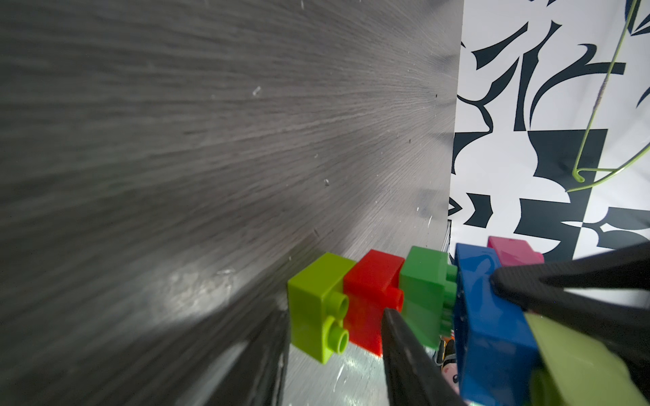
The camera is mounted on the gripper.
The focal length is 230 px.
Input: wrist view, fingers at the pink brick at x=514, y=252, up or down?
Output: up
Input: How far laterally do the gripper fingers have to travel to be aligned with the red brick at x=373, y=299 (cm)? Digits only. Positive means right.
Output: 1.7
Input: What planar move lines the claw up with the blue brick at x=492, y=316, no forward motion (cm)? Digits only. Count right and up as positive.
Output: [5.7, 1.6]
